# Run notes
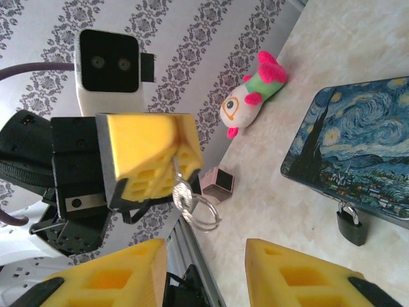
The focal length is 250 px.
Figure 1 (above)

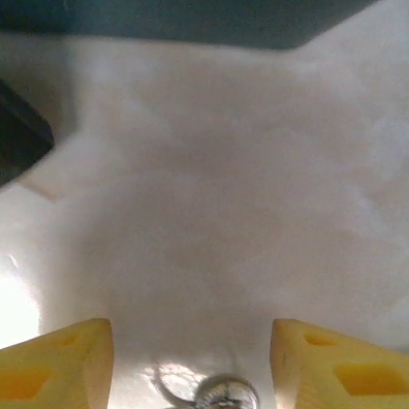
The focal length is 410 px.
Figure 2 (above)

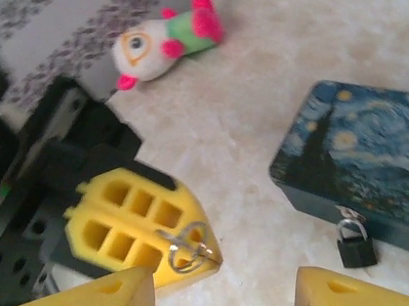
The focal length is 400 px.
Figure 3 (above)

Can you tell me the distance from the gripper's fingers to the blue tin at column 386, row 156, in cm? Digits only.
30.0

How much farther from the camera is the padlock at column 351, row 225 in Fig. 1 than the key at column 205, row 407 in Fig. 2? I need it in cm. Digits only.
16.3

